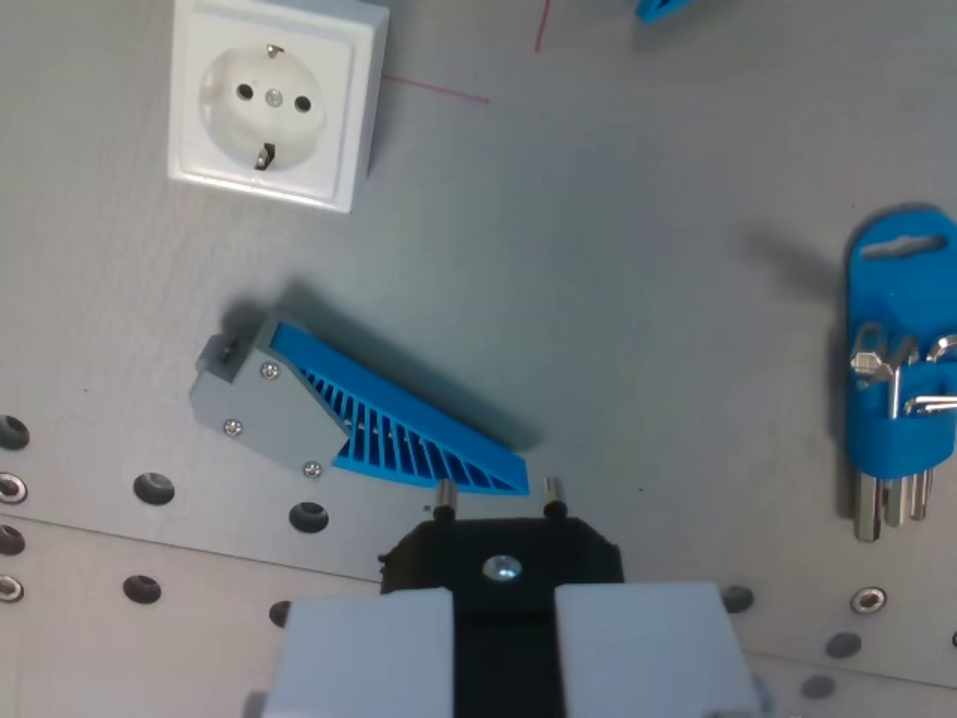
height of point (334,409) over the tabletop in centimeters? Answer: Its height is 3.0 centimetres.
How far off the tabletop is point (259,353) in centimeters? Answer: Its height is 3.9 centimetres.
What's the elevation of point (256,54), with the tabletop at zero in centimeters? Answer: It's 4.2 centimetres up.
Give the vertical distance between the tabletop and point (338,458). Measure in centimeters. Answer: It's 3.5 centimetres up.
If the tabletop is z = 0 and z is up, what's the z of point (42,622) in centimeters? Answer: It's 0.0 centimetres up.
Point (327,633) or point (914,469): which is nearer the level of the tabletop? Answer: Point (914,469) is lower.
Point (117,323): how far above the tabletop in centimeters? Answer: It's 0.0 centimetres up.
